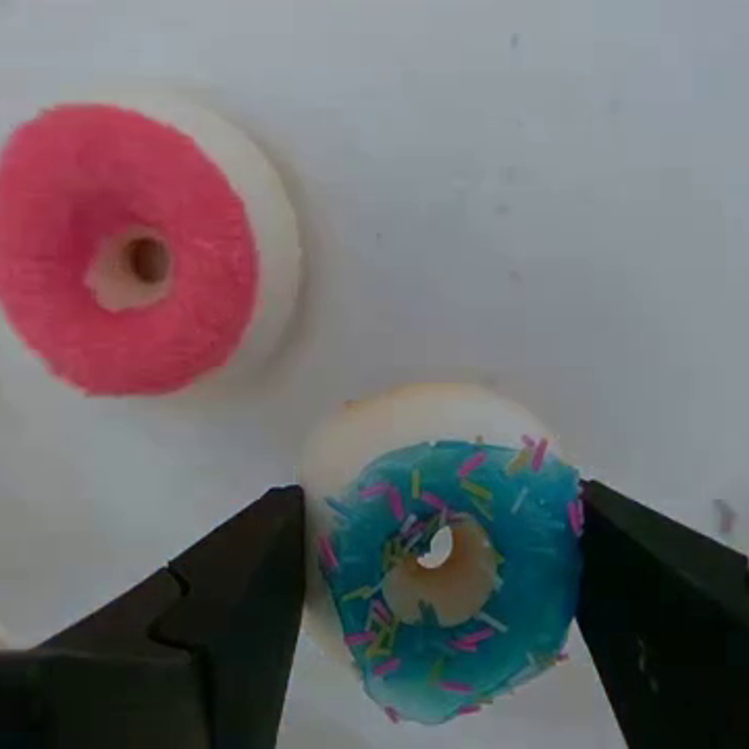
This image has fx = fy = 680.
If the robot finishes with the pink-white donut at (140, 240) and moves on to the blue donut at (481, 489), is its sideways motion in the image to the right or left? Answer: right
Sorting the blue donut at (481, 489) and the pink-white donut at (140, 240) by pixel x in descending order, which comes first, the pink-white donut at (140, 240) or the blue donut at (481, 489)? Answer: the blue donut
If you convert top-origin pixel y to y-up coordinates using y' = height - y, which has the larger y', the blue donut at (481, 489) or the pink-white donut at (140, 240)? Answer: the pink-white donut
